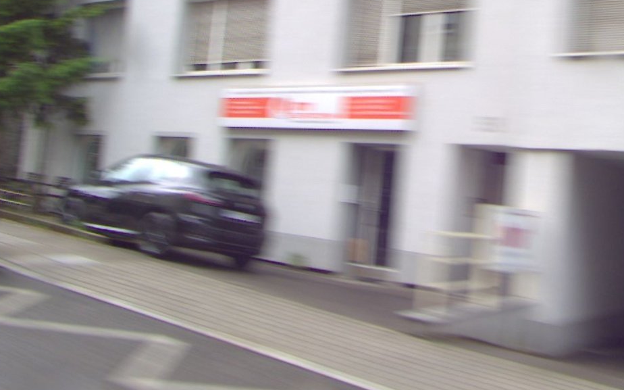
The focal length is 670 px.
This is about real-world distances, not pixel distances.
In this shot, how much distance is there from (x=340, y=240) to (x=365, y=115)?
89.7 inches

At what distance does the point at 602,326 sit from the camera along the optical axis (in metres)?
11.2

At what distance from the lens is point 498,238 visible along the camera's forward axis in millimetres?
8539

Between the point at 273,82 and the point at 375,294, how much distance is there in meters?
5.38

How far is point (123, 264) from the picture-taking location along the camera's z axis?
382 inches

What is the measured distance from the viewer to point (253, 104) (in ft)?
45.6

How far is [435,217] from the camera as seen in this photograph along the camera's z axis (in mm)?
11111

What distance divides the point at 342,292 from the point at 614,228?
17.2 feet

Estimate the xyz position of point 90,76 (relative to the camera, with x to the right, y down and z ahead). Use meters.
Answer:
(-5.34, -2.84, 18.01)

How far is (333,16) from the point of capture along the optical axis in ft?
42.2

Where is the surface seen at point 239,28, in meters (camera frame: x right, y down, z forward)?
(-1.49, -3.47, 14.99)

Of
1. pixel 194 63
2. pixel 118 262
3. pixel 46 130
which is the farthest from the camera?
pixel 46 130

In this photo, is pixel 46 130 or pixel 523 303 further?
pixel 46 130

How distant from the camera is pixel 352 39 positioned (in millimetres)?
12900

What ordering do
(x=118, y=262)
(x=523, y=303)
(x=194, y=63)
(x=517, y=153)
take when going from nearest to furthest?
(x=523, y=303), (x=118, y=262), (x=517, y=153), (x=194, y=63)

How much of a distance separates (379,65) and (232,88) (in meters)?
3.42

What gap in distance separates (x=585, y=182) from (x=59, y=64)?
1217cm

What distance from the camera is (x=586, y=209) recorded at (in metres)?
10.2

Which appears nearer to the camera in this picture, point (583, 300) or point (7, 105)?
point (583, 300)

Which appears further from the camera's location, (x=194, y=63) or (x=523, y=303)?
(x=194, y=63)

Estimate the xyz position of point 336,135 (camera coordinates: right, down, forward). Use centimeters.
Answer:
(49, -107, 1258)

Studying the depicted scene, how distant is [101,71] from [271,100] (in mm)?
6462

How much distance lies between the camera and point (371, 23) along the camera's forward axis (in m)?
12.7
